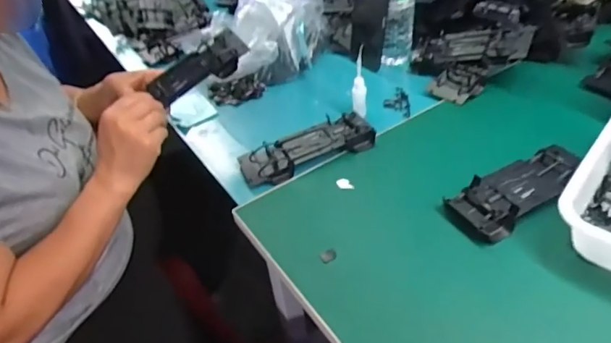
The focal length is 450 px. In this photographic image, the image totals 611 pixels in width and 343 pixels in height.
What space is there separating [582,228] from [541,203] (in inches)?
2.71

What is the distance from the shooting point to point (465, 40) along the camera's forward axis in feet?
2.502

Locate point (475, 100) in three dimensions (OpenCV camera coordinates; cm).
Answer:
(26.5, -11.0, 69.9)

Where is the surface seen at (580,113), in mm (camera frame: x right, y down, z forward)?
(392, -82, 643)

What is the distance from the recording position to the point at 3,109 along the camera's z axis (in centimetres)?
58.0

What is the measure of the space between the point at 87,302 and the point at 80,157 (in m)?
0.209

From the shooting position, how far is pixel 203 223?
3.116 ft

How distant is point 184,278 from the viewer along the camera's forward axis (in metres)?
0.894

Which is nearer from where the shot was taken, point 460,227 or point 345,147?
point 460,227

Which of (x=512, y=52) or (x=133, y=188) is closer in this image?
(x=133, y=188)

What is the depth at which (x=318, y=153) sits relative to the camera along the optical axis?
635mm

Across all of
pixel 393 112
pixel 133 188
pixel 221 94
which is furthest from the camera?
pixel 221 94

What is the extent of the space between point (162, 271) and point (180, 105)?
30.6 centimetres

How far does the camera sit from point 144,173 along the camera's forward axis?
1.796 feet

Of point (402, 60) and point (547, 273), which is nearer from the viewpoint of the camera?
point (547, 273)

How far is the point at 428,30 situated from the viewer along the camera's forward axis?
0.840 meters

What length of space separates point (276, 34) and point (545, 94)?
1.431 ft

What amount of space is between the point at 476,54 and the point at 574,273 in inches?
15.68

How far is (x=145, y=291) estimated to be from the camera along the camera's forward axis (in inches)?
30.76

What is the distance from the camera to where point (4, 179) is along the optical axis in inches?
20.15

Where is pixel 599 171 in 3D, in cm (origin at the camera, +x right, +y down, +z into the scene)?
(35.1, 0.0, 53.7)

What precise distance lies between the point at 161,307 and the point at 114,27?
0.657 meters

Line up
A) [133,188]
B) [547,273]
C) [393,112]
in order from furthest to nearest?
1. [393,112]
2. [133,188]
3. [547,273]
